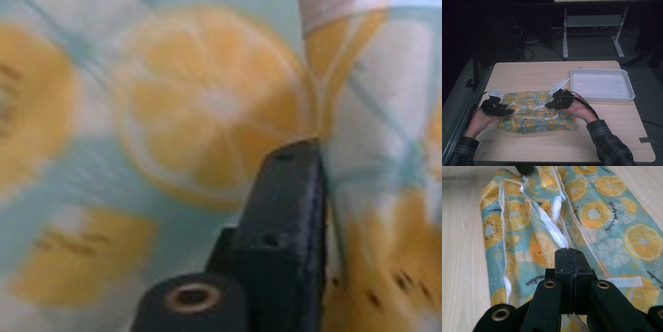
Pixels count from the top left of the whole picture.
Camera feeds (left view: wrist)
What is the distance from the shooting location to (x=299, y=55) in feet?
0.559

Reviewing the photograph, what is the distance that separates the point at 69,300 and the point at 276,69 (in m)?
0.074

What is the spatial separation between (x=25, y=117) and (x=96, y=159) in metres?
0.019

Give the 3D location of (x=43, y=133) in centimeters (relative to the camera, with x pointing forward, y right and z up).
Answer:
(16.4, -4.0, 0.8)

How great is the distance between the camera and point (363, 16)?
3.94 inches

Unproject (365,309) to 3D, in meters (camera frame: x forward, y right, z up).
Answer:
(0.092, 0.021, -0.021)

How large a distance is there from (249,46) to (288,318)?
4.22 inches

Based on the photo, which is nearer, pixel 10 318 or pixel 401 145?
pixel 401 145

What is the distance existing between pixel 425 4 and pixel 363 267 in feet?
0.142

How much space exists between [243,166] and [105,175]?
1.26 inches

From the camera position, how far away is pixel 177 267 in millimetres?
157

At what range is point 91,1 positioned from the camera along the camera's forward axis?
6.78 inches

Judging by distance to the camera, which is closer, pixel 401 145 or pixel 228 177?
pixel 401 145

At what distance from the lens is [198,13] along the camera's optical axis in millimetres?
172

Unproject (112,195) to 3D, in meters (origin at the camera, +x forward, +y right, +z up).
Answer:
(0.160, -0.024, -0.007)

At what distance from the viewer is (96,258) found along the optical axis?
0.158 metres

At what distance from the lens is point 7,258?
0.524ft

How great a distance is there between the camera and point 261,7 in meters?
0.173

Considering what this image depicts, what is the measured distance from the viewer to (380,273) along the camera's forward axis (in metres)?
0.092
